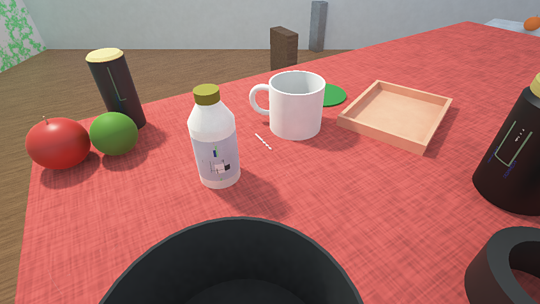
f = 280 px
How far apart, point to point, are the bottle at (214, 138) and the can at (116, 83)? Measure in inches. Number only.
8.6
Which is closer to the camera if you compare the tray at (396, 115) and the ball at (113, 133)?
ball
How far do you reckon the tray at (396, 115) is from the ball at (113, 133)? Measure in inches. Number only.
18.4
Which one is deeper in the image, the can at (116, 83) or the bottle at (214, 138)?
can
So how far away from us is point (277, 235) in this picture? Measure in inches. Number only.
9.0
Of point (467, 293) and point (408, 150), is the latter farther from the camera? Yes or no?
yes
